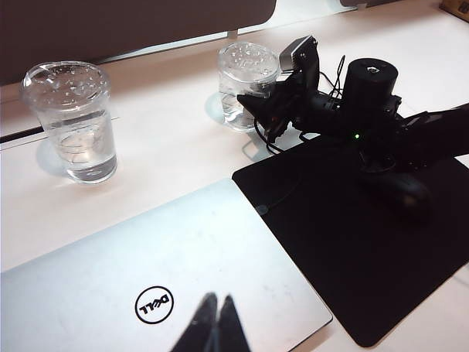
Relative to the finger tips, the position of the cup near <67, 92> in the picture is higher.
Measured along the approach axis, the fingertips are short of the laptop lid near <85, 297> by 197 mm.
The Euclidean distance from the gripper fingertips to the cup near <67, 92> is 382 mm.
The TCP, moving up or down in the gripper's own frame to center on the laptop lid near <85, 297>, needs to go 226 mm down.
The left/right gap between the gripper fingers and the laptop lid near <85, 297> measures 173 mm to the left.
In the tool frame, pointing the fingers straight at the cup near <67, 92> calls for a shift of 203 mm to the left and 39 mm down.
